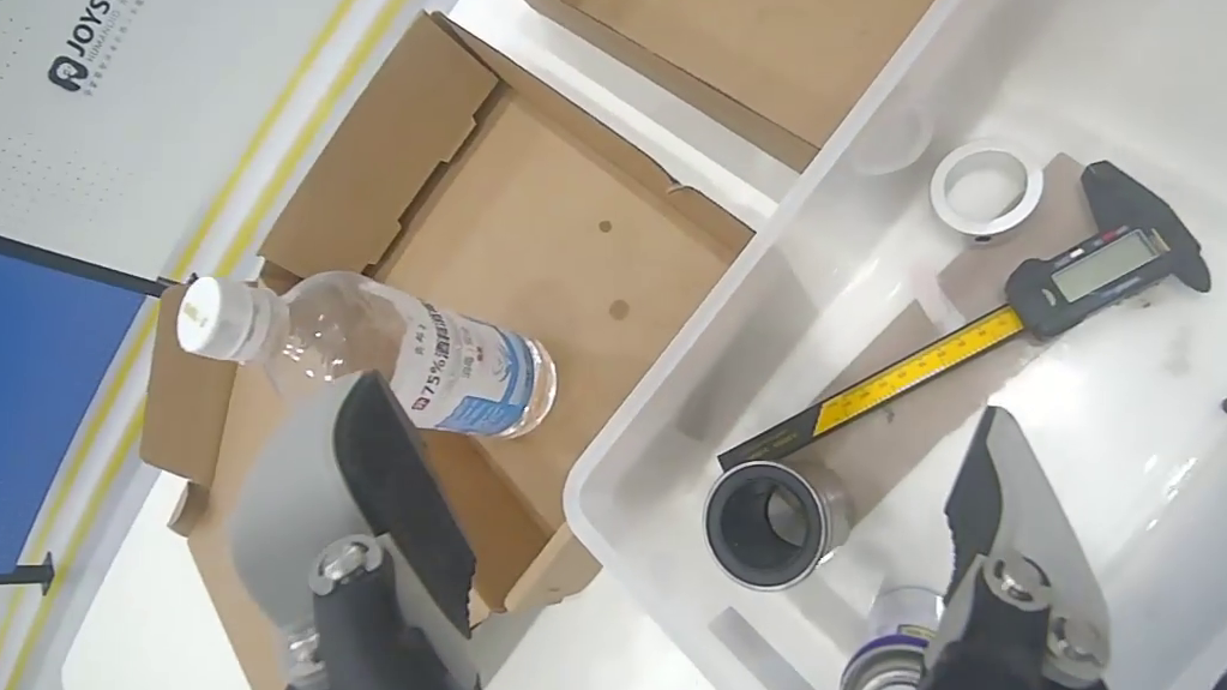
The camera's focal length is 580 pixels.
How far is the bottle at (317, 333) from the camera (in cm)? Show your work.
Real size ≈ 18.3 cm
Edges: (182, 303), (556, 388)
Apparent size = sqrt((556 - 182)^2 + (388 - 303)^2) = 384 px
Distance from the camera = focal length * real size / apparent size = 580 * 18.3 / 384 = 27.6 cm
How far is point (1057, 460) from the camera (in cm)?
25.2
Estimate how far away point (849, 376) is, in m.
0.293
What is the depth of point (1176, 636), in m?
0.223
